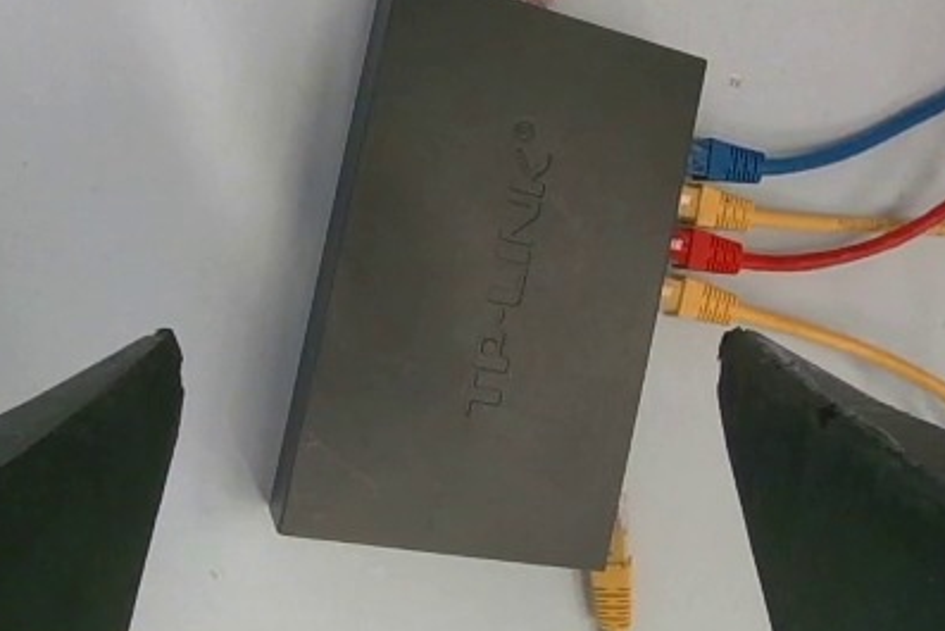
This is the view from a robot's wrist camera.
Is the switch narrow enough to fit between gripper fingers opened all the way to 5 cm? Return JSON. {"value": false}
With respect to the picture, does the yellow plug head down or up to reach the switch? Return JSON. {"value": "up"}
